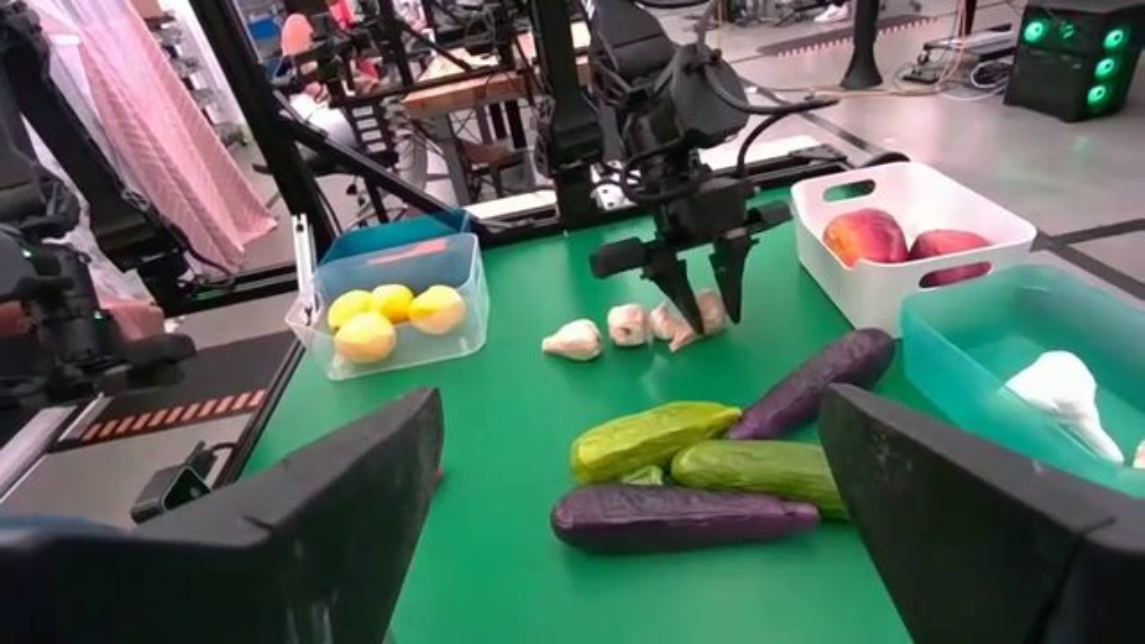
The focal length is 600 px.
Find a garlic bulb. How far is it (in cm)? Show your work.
Location: (575, 342)
Endpoints: (542, 339), (602, 339)
Span in the image = 602 - 542 = 60 px
Actual span ~ 6.3 cm
Depth = focal length * actual span / span in the image = 600 * 6.3 / 60 = 63.0 cm
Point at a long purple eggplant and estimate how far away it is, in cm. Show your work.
Location: (614, 517)
Endpoints: (551, 518), (818, 518)
Span in the image = 818 - 551 = 267 px
Actual span ~ 16.5 cm
Depth = focal length * actual span / span in the image = 600 * 16.5 / 267 = 37.1 cm
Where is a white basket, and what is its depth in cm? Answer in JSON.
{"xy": [927, 203], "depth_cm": 61.4}
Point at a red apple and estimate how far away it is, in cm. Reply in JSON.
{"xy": [865, 235], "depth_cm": 55.0}
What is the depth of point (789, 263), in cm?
66.2
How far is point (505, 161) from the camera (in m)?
2.509
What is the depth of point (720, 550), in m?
0.382
